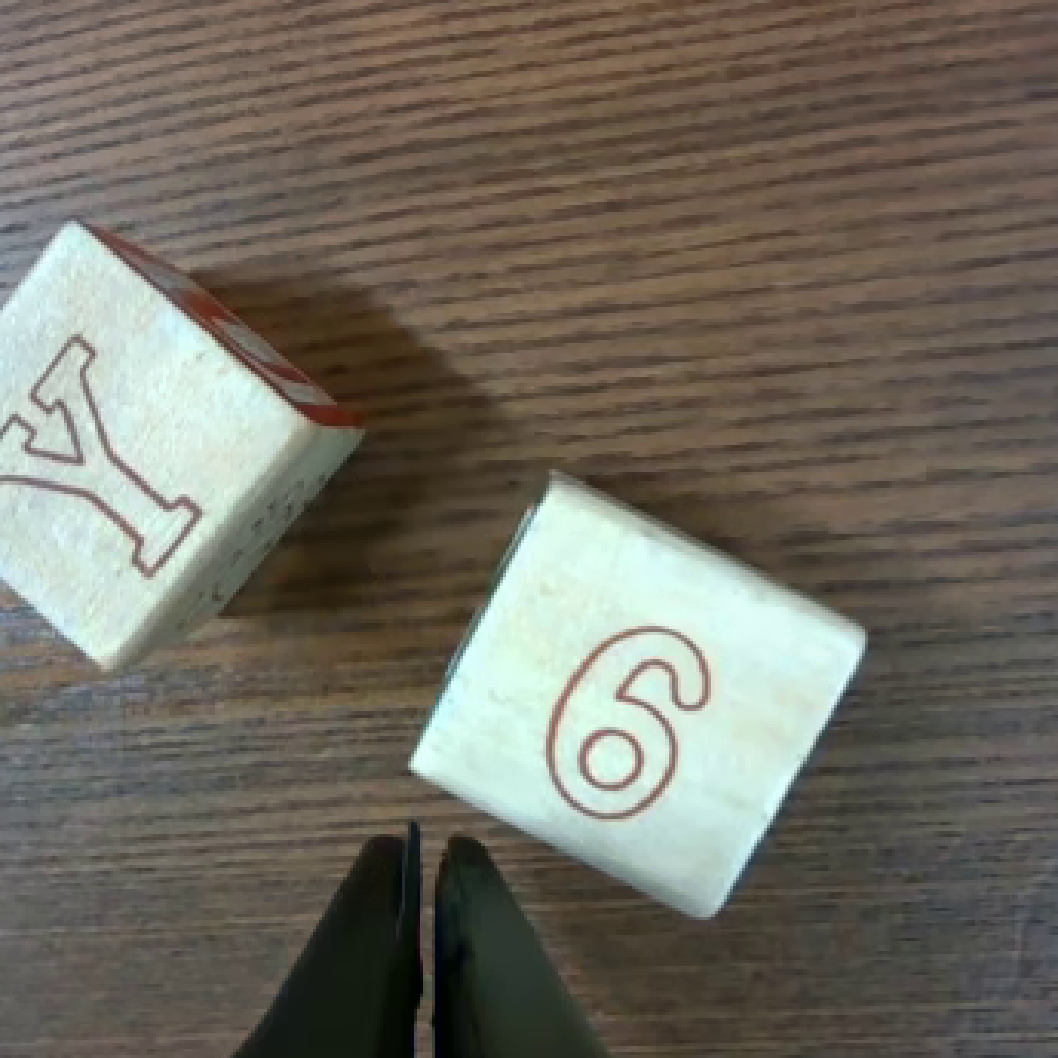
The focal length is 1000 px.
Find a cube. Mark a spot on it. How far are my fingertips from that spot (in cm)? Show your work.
Where the fingertips would meet: pixel (424, 884), depth: about 9.5 cm
Cube: pixel (651, 673), depth: about 8.5 cm
Ahead = object depth - fingertip depth = 8.5 - 9.5 = -1.0 cm
Right of the fingertips: about 1.9 cm
Down from the fingertips: about -2.2 cm
Distance = sqrt(ahead^2 + right^2 + down^2) = sqrt((-1.0)^2 + 1.9^2 + (-2.2)^2) = 3.1 cm
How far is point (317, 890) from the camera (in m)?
0.121
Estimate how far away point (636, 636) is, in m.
0.085
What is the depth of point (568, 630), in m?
0.085
